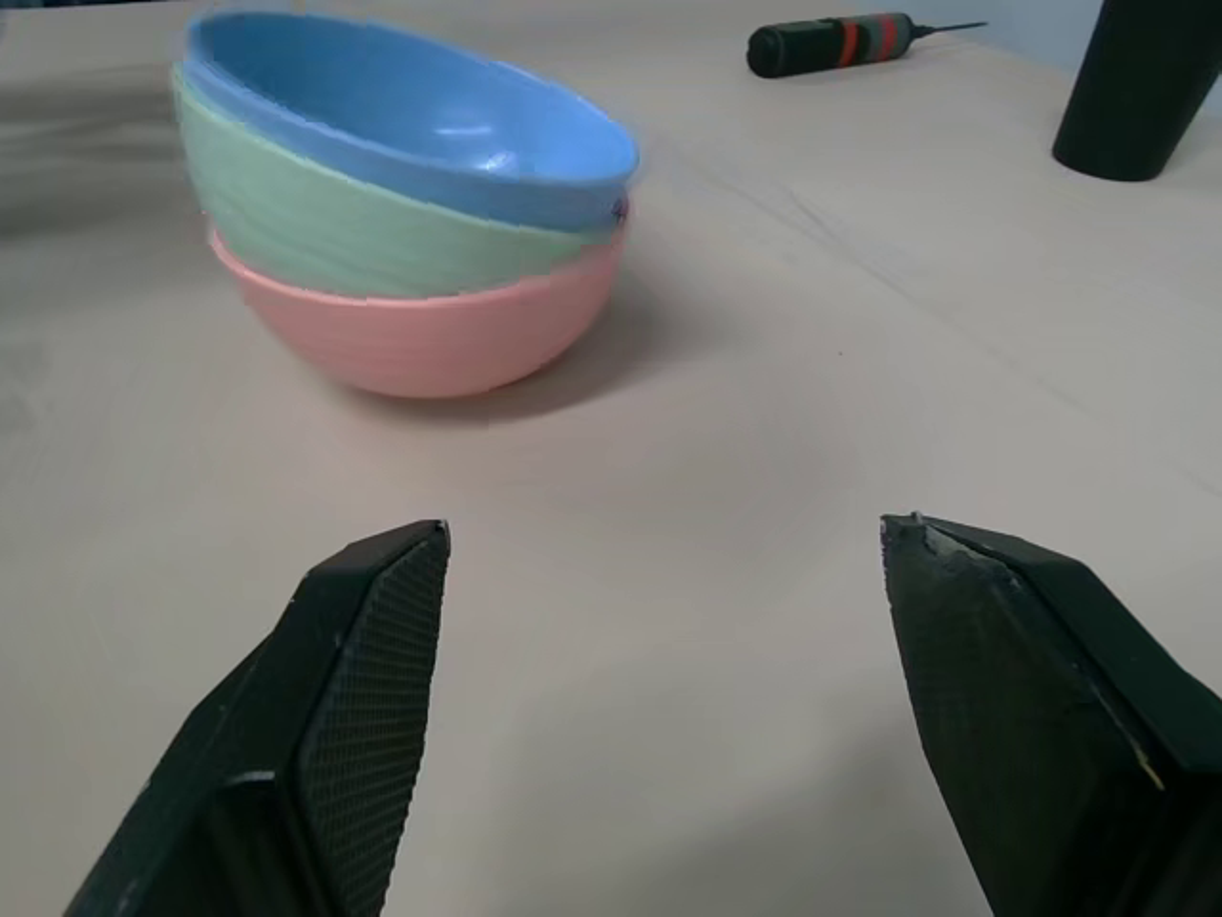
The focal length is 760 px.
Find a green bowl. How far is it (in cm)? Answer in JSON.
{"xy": [344, 220], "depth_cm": 18.5}
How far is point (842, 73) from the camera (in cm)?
56.1
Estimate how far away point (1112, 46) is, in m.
0.39
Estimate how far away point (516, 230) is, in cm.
19.4
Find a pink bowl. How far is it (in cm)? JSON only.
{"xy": [422, 325], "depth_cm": 20.2}
